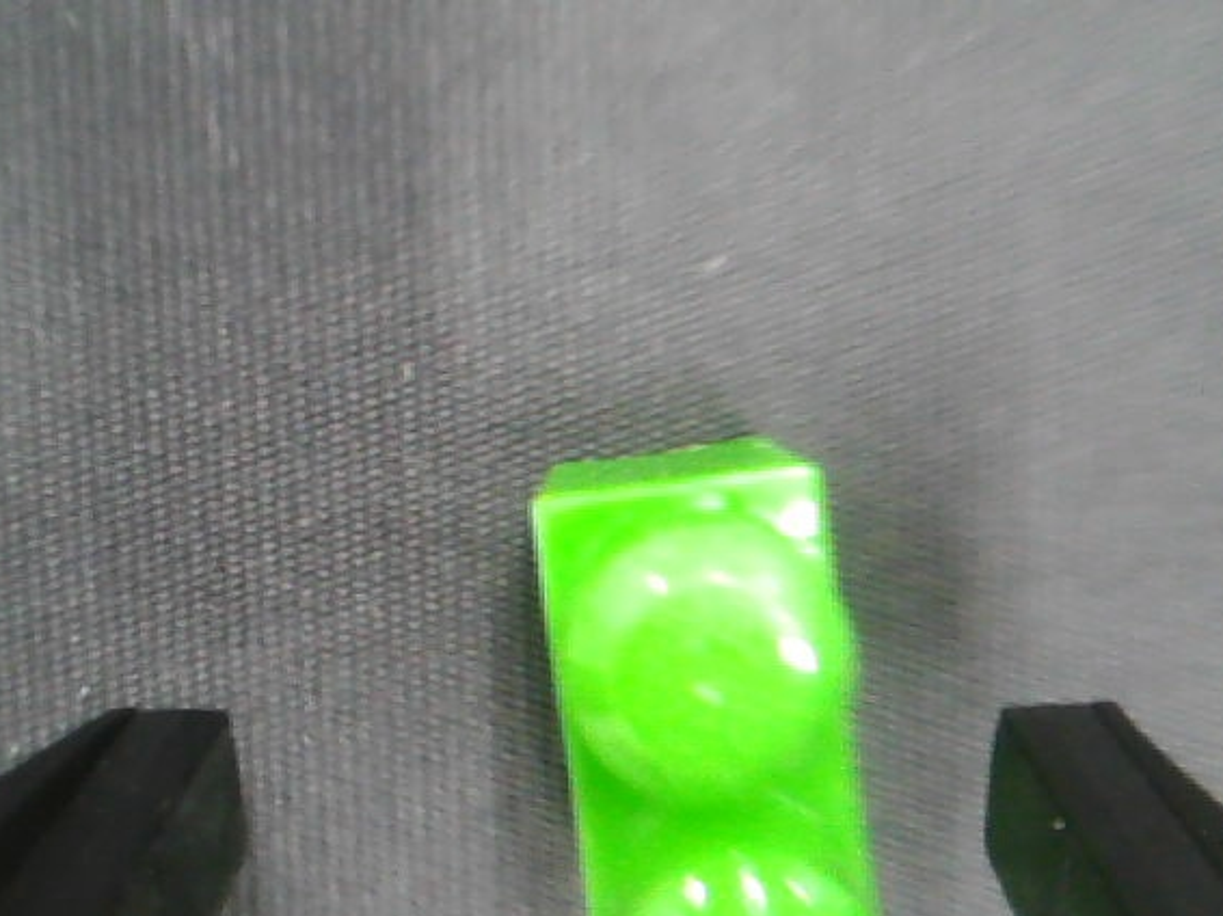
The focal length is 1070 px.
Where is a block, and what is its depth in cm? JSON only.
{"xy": [699, 621], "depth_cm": 10.5}
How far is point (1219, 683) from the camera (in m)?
0.15
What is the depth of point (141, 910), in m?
0.09
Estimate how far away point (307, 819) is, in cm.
14.9
